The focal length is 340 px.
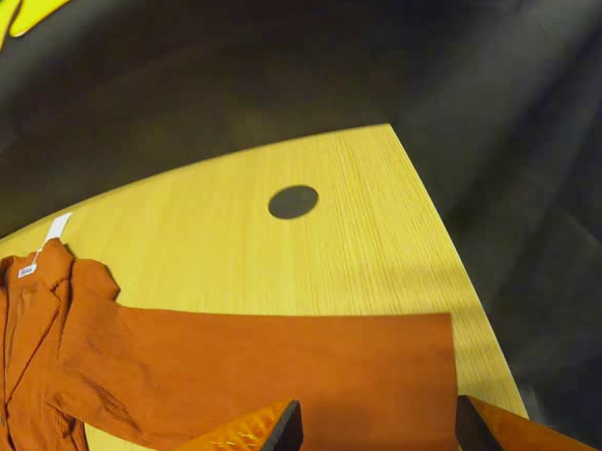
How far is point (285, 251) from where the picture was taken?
286 millimetres

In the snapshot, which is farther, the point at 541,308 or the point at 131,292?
the point at 541,308

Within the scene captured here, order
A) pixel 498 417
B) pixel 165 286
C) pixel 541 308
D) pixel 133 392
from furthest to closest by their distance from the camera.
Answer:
pixel 541 308 > pixel 165 286 > pixel 133 392 > pixel 498 417

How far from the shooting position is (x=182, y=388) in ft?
0.65

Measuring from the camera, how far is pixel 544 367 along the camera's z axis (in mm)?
441

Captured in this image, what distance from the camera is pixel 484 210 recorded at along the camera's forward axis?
0.55m

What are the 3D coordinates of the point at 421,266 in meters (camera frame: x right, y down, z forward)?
(0.091, 0.035, 0.241)

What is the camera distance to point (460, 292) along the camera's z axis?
8.39 inches

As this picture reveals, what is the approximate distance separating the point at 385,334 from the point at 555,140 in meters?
0.48

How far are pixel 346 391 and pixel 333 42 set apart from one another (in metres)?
0.41

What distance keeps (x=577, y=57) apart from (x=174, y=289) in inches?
24.51

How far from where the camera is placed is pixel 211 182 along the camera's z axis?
1.379ft

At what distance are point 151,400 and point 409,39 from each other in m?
0.50

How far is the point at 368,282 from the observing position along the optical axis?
0.24m

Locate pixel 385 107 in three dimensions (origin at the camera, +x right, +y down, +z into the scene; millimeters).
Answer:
(111, -194, 439)

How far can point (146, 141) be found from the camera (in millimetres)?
441

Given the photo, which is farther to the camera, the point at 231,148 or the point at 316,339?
the point at 231,148

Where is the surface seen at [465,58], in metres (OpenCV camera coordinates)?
(0.204, -0.269, 0.364)

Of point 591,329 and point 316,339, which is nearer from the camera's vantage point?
point 316,339

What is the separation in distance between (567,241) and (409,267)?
0.38 metres

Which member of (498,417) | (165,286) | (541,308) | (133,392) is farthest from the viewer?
(541,308)

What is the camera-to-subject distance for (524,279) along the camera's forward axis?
0.51m

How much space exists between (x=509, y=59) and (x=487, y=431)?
19.66 inches
